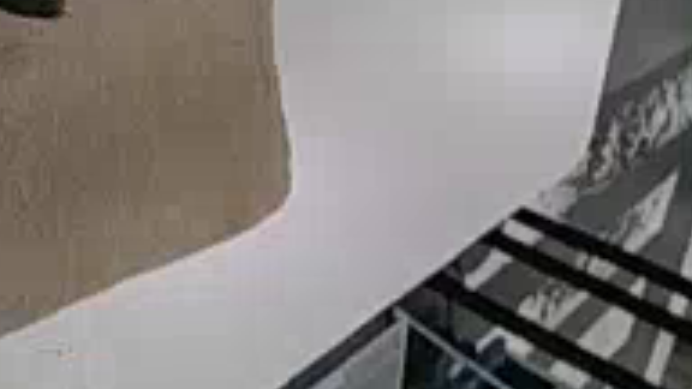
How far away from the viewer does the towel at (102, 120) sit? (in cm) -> Estimated at 33 centimeters.
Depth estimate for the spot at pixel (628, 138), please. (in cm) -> Maybe 353 centimeters.
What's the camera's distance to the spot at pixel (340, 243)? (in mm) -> I'd estimate 573 millimeters.
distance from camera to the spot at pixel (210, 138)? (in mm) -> Looks like 378 millimeters.
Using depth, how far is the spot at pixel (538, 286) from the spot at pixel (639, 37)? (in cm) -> About 112 centimeters.
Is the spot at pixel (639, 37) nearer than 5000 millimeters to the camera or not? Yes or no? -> yes
